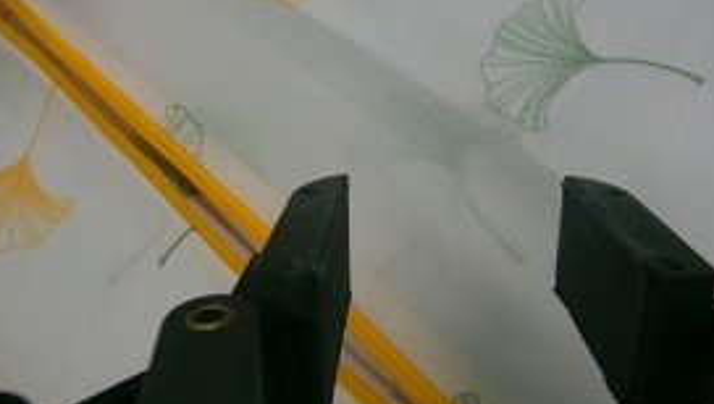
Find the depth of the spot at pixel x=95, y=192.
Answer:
Roughly 7.4 in.
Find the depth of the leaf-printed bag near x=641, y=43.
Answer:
Roughly 6.5 in.
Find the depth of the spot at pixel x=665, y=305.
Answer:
Roughly 2.7 in.
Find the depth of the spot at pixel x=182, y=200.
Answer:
Roughly 7.0 in.
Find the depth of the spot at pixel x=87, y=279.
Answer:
Roughly 6.9 in.
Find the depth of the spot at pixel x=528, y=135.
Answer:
Roughly 6.3 in.
